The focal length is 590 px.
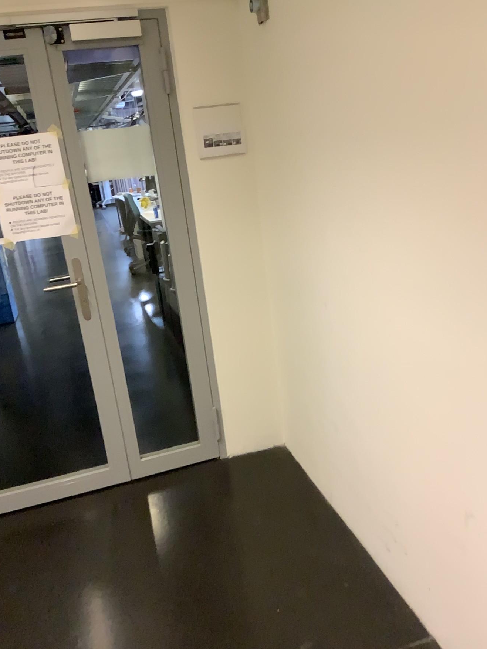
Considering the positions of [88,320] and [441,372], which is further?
[88,320]

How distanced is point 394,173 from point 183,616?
5.33 ft

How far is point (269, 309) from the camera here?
2.90 metres

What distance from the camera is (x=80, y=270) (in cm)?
264

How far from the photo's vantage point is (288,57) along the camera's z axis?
6.81ft

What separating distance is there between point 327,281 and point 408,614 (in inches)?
45.7

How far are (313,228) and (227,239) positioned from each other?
2.21ft

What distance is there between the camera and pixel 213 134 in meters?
2.61

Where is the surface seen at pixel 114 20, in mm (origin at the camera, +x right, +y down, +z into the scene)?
(-519, -1218, 2361)

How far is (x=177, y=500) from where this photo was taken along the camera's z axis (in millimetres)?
2733

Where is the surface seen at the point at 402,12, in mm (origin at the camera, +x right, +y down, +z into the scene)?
(375, -737, 1387)

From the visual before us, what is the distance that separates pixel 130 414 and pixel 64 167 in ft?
5.44

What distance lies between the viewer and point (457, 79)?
1237mm

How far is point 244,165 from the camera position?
8.78ft

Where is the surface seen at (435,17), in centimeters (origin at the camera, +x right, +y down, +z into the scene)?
(42, -67, 127)

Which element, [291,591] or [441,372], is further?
[291,591]

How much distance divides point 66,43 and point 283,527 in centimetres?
217

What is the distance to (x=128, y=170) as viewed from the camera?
8.58 ft

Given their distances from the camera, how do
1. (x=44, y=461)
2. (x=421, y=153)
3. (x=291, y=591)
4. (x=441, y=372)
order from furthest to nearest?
(x=44, y=461), (x=291, y=591), (x=441, y=372), (x=421, y=153)

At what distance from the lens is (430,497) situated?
5.56 feet

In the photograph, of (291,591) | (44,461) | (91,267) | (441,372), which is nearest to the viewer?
(441,372)

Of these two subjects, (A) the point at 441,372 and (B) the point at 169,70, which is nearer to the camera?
(A) the point at 441,372

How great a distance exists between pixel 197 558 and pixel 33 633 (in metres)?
0.63
